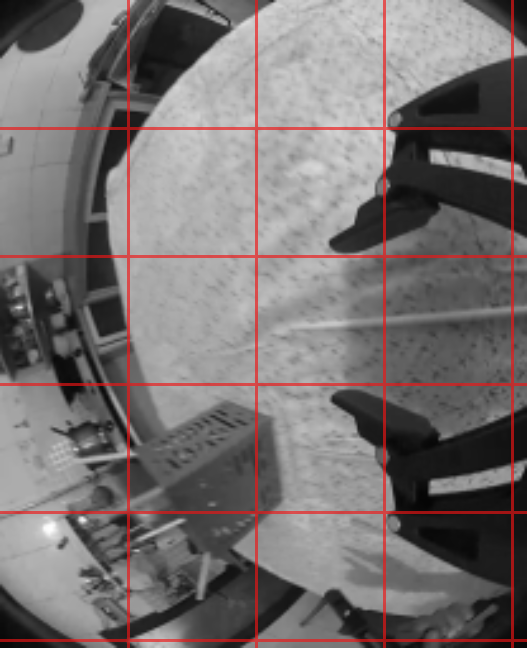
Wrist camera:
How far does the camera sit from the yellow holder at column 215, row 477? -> The yellow holder at column 215, row 477 has a depth from the camera of 18.8 centimeters.
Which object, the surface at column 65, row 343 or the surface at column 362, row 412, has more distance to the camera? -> Of the surface at column 65, row 343 and the surface at column 362, row 412, the one farther from the camera is the surface at column 65, row 343.
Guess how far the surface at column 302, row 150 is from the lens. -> The camera's distance to the surface at column 302, row 150 comes out to 14.3 centimeters.
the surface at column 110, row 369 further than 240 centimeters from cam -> nope
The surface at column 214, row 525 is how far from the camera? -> The z-distance from the camera to the surface at column 214, row 525 is 18.4 centimeters.
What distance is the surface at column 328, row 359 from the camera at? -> The camera's distance to the surface at column 328, row 359 comes out to 17.8 centimeters.
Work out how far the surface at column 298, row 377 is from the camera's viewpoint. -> In this image, the depth of the surface at column 298, row 377 is roughly 20.1 centimeters.
